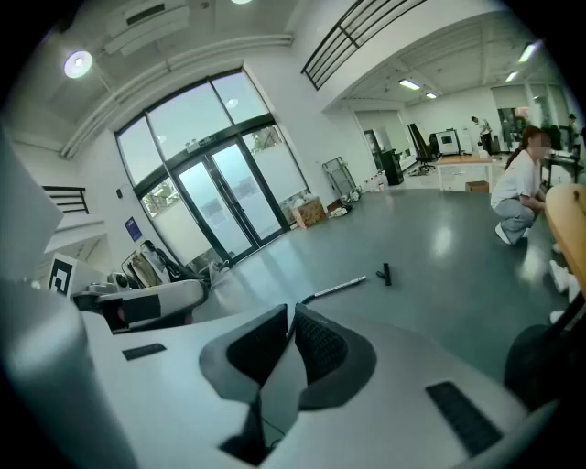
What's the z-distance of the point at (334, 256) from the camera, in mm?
1664 mm
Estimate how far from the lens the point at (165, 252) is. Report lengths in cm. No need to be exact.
226 cm
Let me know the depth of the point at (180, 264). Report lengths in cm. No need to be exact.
253 cm
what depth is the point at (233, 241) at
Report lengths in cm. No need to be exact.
291 cm
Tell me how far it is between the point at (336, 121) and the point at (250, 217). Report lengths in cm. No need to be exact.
328 cm
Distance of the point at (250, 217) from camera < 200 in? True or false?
true
